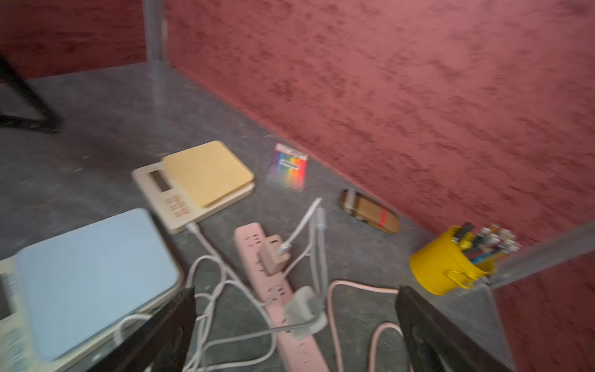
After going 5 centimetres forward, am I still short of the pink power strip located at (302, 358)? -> Yes
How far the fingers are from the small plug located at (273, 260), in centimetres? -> That's about 21.2 centimetres.
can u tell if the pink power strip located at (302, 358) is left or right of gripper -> Right, as far as I can tell.
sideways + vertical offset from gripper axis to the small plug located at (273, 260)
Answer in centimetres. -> To line the gripper up with the small plug located at (273, 260) in its own frame, it should move 3.0 centimetres to the left and 13.8 centimetres down.
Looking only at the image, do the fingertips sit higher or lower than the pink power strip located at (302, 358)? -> In the image, the fingertips appear higher than the pink power strip located at (302, 358).
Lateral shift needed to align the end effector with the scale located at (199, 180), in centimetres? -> Something like 17.6 centimetres to the left.
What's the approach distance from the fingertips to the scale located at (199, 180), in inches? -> Looks like 11.0 inches.
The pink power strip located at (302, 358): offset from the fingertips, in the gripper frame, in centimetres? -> Move the gripper 1.0 centimetres to the right, 22.3 centimetres down and 8.4 centimetres forward.
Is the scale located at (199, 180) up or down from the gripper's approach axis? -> In the gripper's own frame, pointing straight at the scale located at (199, 180) requires the gripper to move down.
